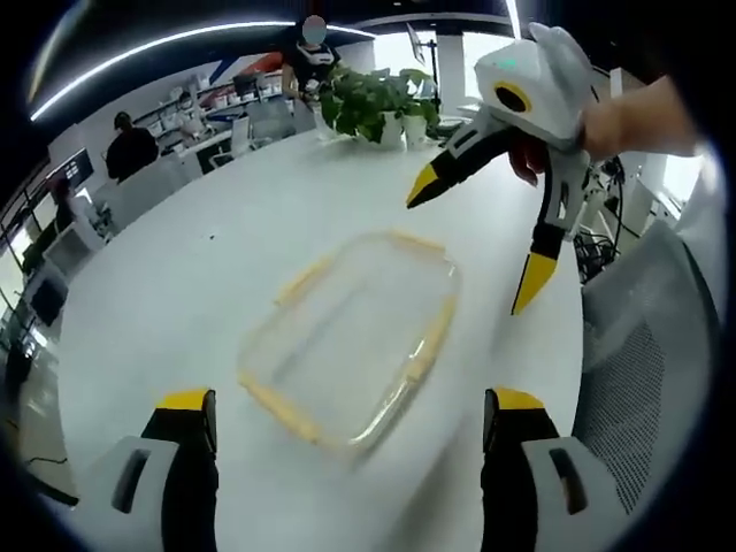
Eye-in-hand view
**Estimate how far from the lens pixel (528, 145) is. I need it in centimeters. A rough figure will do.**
15 cm.

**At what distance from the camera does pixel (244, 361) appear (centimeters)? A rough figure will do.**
22 cm.

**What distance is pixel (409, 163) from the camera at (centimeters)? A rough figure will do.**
56 cm.

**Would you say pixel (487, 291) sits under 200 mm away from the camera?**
No.

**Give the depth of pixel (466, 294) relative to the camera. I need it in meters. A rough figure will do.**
0.26 m.

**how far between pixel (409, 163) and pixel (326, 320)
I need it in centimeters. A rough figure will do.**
48 cm.

